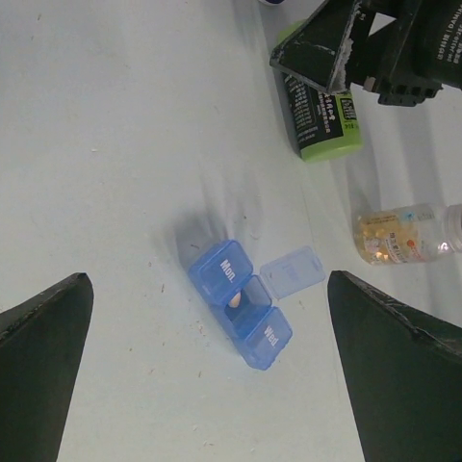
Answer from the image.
Input: gripper pushed 0.1 m where it points... still short of the translucent blue plastic pill organiser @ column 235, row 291?
Output: No
Input: Compute the lateral displacement of the green bottle from the center of the fingertips. Reply in plain English.
Output: Roughly 0.088 m right for the green bottle.
Input: What lateral correction lines the TCP up with the translucent blue plastic pill organiser? Reply in plain English.
Output: Roughly 0.016 m right.
Input: I want to know how far the green bottle is from the camera. Reply in plain English.
Output: 0.325 m or so.
